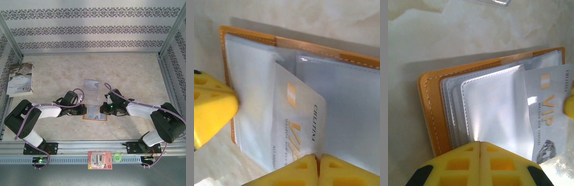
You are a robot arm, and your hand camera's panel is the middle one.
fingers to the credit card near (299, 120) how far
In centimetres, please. roughly 2.5 cm
